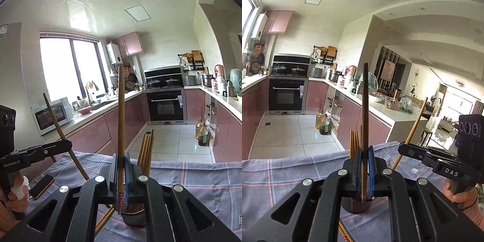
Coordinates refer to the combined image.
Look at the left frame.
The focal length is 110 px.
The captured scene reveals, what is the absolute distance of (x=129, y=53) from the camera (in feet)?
8.039

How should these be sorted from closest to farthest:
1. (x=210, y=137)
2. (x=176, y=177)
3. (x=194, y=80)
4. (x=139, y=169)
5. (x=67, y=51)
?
1. (x=139, y=169)
2. (x=176, y=177)
3. (x=210, y=137)
4. (x=67, y=51)
5. (x=194, y=80)

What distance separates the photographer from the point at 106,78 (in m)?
2.465

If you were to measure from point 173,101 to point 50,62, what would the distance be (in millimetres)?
2337

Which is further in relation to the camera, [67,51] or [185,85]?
[185,85]

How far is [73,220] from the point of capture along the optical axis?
3.9 centimetres

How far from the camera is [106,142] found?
1.323m

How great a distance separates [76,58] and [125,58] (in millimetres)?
1449

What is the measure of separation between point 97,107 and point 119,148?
5.425ft

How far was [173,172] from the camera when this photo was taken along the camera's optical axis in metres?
0.324

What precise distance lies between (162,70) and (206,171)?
262.5cm

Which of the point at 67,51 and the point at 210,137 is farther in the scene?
the point at 67,51

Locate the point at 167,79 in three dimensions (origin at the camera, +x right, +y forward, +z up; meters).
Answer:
(1.047, 2.313, 0.955)

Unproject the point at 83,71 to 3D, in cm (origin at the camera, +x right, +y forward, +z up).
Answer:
(-70.4, 196.1, 95.7)

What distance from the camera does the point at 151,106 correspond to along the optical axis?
2436 mm

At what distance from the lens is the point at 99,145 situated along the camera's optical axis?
1.209 m

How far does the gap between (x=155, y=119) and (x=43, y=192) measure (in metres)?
2.475

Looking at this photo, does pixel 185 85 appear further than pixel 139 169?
Yes

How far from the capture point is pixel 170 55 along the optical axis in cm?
224.8

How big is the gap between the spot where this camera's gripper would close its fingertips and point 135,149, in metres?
1.779

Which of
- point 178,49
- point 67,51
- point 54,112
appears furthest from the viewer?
point 178,49

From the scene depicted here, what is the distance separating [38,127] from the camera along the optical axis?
32.10 inches

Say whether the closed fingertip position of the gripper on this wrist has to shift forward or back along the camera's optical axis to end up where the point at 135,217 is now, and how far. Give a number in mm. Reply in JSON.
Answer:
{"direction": "forward", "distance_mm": 41}

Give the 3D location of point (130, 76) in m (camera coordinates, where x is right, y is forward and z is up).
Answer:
(0.256, 2.834, 1.169)

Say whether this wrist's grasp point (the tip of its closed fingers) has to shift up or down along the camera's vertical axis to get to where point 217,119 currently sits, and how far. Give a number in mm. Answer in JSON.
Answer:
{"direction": "up", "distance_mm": 85}

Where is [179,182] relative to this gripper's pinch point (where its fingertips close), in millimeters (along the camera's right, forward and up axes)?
(181, 152, -140)

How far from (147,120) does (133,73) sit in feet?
4.383
